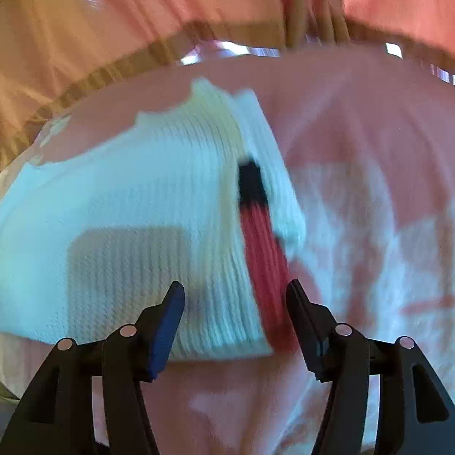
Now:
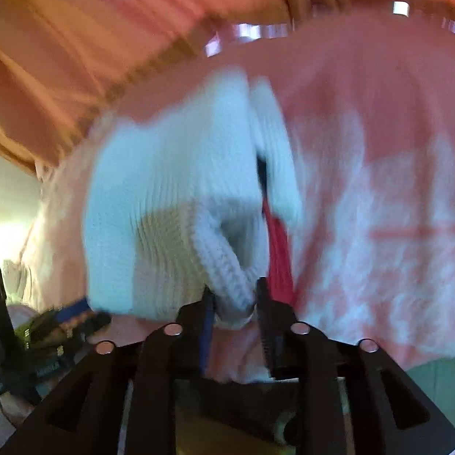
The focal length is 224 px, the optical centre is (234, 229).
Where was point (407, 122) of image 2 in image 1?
[425, 183]
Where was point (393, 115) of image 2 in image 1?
[412, 174]
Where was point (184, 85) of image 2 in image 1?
[156, 97]
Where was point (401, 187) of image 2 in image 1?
[427, 257]
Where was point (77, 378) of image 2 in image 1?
on the gripper
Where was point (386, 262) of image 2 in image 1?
[419, 335]
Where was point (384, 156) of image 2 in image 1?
[410, 222]
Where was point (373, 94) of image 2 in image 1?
[390, 147]
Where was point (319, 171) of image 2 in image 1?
[350, 237]
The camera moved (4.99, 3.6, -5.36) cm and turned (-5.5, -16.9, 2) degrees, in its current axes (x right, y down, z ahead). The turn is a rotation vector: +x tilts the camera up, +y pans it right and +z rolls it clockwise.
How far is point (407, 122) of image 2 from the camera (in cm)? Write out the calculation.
Same point in image 1: (425, 183)
Lens distortion: too large to triangulate
Estimated depth ≈ 13.6 cm
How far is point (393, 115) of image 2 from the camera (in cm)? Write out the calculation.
Same point in image 1: (412, 174)
Lens distortion: too large to triangulate
Estimated depth ≈ 14.5 cm
